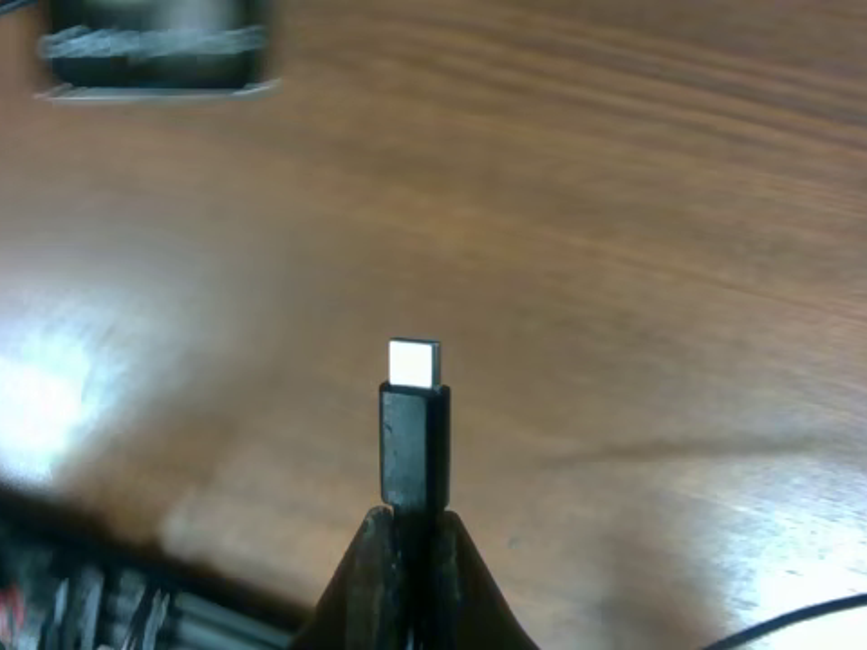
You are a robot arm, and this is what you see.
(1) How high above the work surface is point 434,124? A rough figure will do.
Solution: 0 mm
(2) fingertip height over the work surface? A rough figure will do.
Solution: 225 mm
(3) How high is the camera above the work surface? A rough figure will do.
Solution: 313 mm
